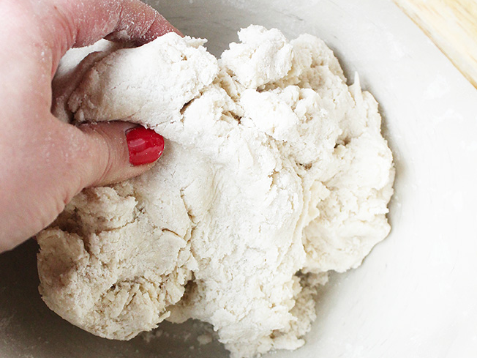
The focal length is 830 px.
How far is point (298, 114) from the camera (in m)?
0.28
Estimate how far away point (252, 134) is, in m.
0.28
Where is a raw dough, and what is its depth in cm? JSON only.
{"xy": [222, 191], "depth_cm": 28.4}
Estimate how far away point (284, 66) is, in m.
0.29
